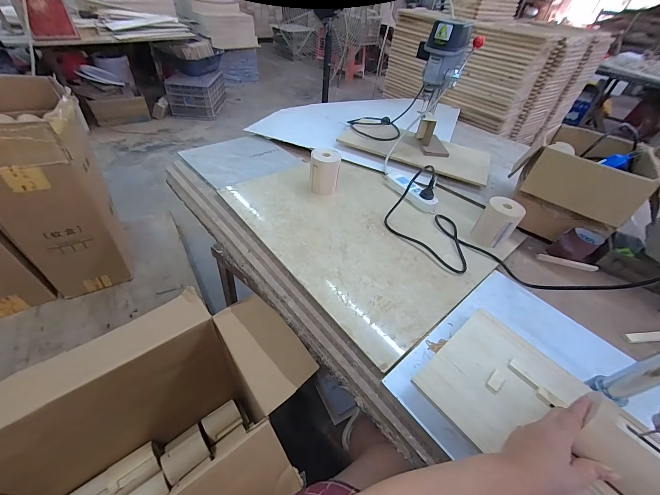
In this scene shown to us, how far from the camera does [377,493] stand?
0.25 metres

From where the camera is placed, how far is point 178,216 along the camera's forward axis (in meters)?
1.49

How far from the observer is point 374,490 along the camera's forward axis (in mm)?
254

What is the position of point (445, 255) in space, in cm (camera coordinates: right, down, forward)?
(26.4, 1.8, 64.1)

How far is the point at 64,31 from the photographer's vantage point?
1702 millimetres

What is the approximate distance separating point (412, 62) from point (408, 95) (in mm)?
150

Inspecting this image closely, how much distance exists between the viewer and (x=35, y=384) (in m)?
0.52

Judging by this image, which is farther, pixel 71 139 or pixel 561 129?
pixel 71 139

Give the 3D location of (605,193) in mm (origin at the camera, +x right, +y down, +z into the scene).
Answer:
(562, -110, 573)

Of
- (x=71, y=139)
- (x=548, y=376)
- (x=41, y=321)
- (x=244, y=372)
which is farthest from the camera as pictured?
(x=41, y=321)

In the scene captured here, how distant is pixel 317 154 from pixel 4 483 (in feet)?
2.95

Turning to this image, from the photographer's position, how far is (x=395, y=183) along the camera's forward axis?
805 mm

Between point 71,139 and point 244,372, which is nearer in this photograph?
point 244,372

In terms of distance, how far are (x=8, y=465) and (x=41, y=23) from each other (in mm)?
2291

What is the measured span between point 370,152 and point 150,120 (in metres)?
2.24

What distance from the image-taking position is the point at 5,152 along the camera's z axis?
756 millimetres

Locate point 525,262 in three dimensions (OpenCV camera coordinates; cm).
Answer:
(47.4, 3.7, 68.2)

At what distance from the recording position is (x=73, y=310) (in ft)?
3.48

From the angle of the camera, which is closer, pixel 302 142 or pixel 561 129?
pixel 561 129

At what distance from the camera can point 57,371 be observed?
1.758ft

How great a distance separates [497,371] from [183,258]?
1292mm

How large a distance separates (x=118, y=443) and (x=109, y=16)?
2.65 m

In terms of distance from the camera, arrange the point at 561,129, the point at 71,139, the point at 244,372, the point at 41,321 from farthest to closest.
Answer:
1. the point at 41,321
2. the point at 71,139
3. the point at 561,129
4. the point at 244,372
